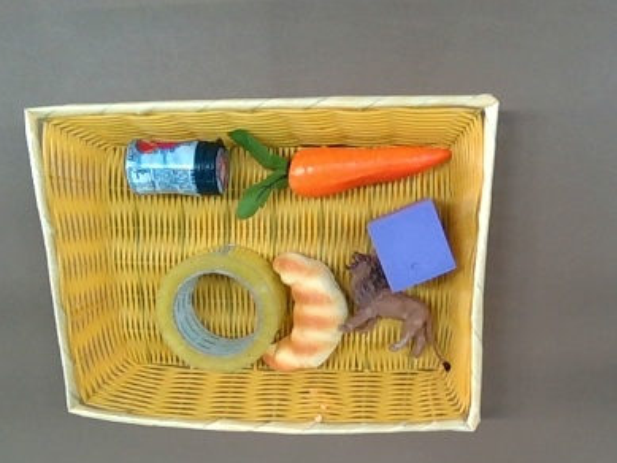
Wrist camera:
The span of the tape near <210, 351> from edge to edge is 11.6 centimetres.
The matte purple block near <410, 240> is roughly 5.9 centimetres across.
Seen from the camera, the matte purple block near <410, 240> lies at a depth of 52.0 centimetres.
